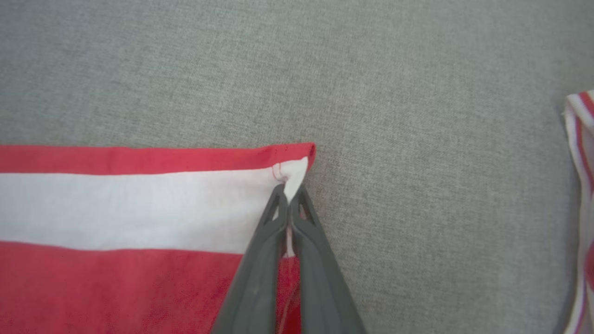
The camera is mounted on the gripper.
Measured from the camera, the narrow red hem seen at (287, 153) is 11 cm away.
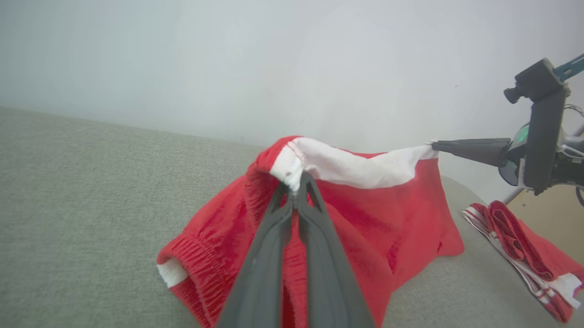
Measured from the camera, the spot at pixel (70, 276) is 13 cm away.
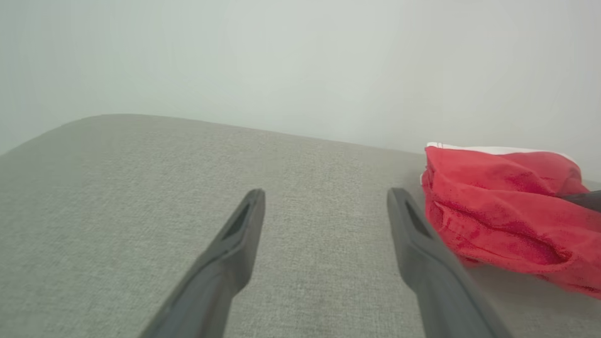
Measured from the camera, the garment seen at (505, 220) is 21 cm away.
